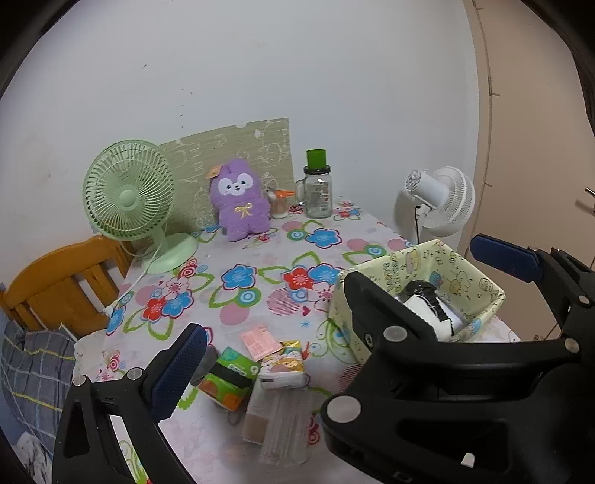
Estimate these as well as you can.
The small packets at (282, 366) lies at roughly 238 millimeters from the camera.
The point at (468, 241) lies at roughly 1127 millimeters from the camera.
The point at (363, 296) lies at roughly 88 millimeters from the camera.
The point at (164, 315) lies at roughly 379 millimeters from the camera.
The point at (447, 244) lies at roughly 1208 millimeters from the camera.
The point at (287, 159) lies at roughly 658 millimeters from the camera.
